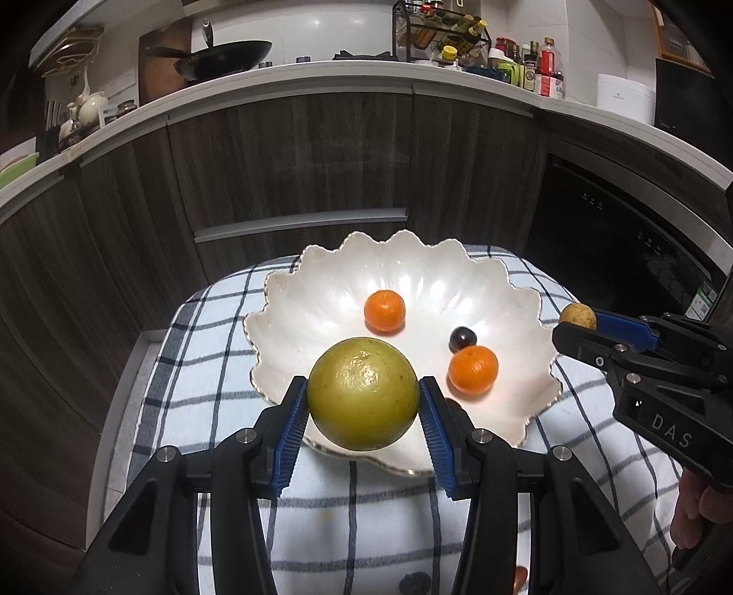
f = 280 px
The big yellow-green fruit at (362,385) has a width of 44 millimetres.
Of the checked cloth and the big yellow-green fruit at (362,385), the one sitting further away is the checked cloth.
The z-distance from the camera to the scalloped white bowl is 306 millimetres.
In the real scene, the scalloped white bowl at (314,306) and the big yellow-green fruit at (362,385) are separated by 217 millimetres, point to point.
